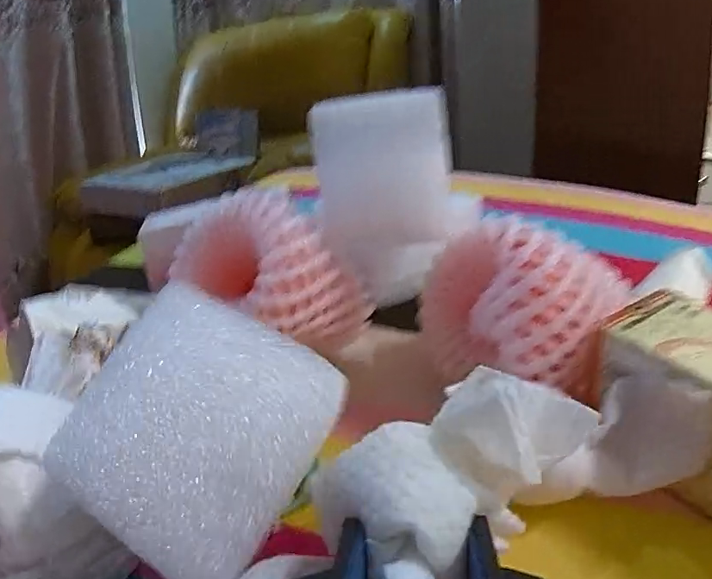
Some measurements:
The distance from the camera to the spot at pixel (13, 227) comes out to 133 centimeters.
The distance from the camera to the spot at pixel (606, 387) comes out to 17 centimeters.
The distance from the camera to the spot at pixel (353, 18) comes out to 155 centimeters.
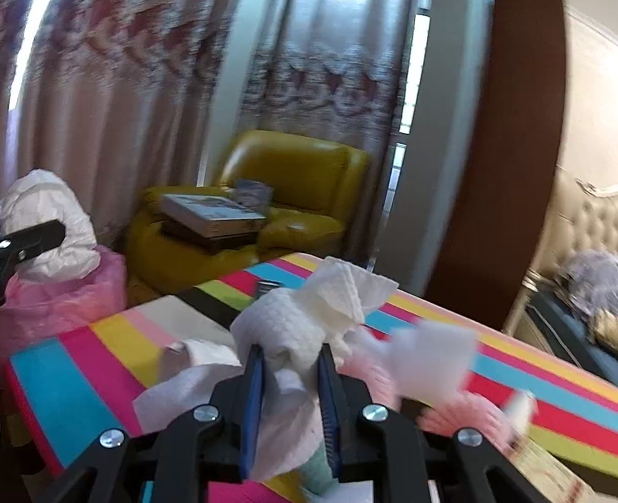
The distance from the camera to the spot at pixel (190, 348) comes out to 21 centimeters.
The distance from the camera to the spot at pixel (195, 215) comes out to 112 centimeters.
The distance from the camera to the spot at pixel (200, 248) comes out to 115 centimeters.
